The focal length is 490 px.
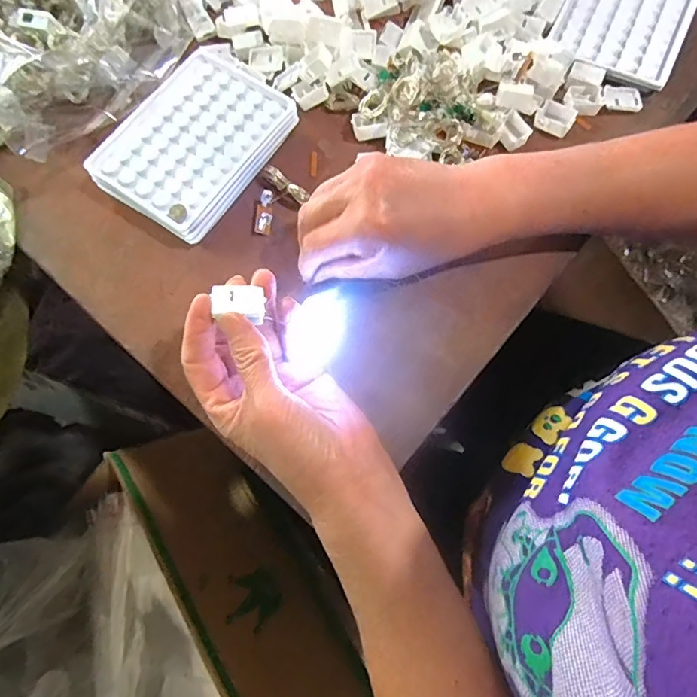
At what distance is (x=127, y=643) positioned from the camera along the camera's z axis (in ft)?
1.82

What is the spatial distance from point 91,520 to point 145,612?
124 millimetres

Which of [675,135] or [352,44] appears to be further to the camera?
[352,44]

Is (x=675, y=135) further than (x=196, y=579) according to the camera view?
No

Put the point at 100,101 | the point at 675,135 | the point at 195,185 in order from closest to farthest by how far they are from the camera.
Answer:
the point at 675,135 → the point at 195,185 → the point at 100,101

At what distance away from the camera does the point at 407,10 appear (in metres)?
0.40

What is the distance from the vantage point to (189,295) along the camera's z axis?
1.115ft

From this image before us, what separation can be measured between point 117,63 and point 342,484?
0.37 m

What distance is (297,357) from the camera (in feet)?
0.97

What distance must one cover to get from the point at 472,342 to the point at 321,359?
0.331 feet

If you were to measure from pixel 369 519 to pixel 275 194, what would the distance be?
0.24m

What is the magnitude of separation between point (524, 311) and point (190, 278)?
0.763 ft

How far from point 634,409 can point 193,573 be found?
1.487 feet

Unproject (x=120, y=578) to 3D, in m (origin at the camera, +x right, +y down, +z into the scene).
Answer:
(-0.269, 0.272, 0.574)

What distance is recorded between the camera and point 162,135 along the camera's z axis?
0.35m

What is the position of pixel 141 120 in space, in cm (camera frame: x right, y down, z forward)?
(-15.2, -16.8, 35.8)

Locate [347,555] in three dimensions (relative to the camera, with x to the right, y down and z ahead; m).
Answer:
(-0.001, 0.108, 0.254)

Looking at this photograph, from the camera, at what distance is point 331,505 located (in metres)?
0.25

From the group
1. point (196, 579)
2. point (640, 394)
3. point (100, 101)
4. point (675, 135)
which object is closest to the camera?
point (640, 394)

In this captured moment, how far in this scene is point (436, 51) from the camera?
37.9cm

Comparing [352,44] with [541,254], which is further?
[352,44]

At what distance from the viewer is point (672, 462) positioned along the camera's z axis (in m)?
0.21

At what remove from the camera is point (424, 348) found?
31.4 cm
